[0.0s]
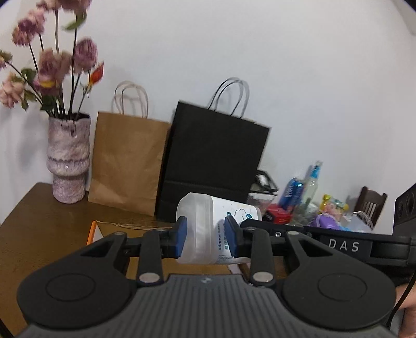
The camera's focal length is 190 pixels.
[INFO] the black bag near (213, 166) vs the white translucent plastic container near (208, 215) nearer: the white translucent plastic container
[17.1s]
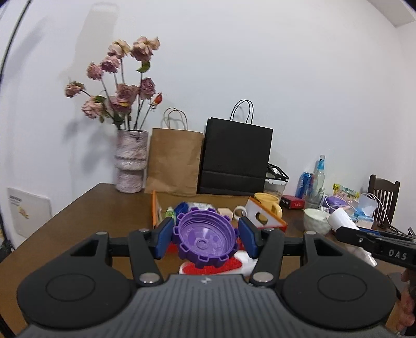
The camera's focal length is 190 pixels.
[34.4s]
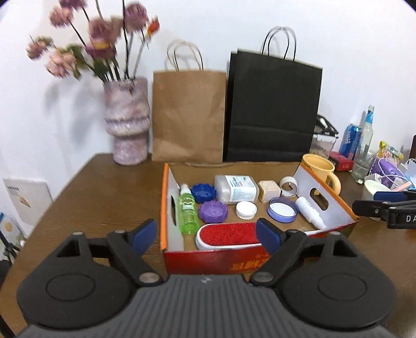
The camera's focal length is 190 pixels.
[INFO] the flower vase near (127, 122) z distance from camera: 0.459 m
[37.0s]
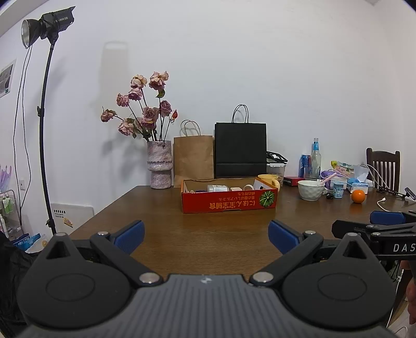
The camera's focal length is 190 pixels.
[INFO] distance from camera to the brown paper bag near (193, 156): 0.984 m
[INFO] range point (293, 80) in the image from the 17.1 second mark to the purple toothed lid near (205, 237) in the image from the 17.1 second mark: 0.916 m
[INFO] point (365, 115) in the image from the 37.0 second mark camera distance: 0.993 m
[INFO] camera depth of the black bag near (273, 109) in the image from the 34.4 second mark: 0.472 m
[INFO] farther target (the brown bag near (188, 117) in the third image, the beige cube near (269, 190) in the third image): the brown bag
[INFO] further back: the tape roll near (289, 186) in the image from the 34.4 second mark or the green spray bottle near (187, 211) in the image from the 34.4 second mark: the tape roll
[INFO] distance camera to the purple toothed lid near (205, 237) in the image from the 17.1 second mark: 0.147 m
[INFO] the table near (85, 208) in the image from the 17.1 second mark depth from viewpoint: 0.511 m
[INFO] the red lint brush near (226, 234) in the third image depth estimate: 0.291 m
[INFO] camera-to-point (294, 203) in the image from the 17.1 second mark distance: 0.804 m
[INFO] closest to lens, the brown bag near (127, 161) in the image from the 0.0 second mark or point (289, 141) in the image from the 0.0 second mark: the brown bag near (127, 161) in the image from the 0.0 second mark
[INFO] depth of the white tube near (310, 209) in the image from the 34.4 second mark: 0.355 m
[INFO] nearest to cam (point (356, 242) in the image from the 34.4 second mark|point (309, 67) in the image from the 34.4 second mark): point (356, 242) in the image from the 34.4 second mark
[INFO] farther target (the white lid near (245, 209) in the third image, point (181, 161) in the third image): point (181, 161) in the third image
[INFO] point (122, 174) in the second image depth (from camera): 0.696 m
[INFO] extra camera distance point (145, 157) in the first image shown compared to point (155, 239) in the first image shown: 0.409 m
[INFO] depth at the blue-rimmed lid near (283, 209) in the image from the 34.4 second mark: 0.388 m
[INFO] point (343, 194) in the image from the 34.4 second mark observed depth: 0.458 m
